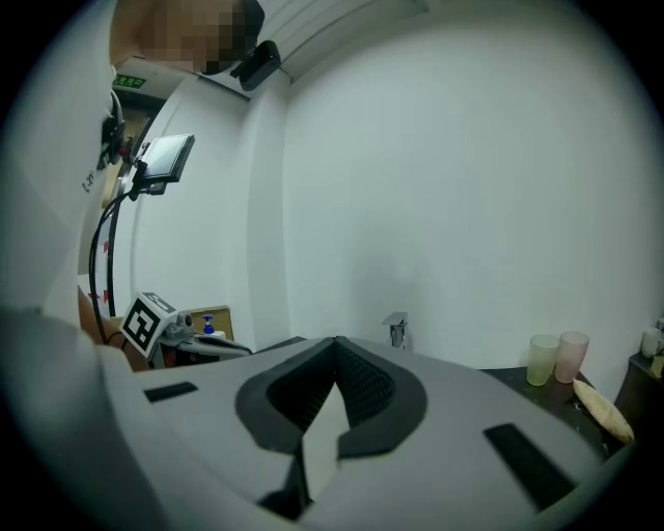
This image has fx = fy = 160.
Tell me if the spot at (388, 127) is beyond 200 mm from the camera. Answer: Yes.
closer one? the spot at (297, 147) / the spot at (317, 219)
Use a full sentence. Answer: Of the spot at (297, 147) and the spot at (317, 219), the shallower in depth is the spot at (317, 219).
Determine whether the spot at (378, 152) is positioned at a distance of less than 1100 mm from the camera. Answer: Yes.
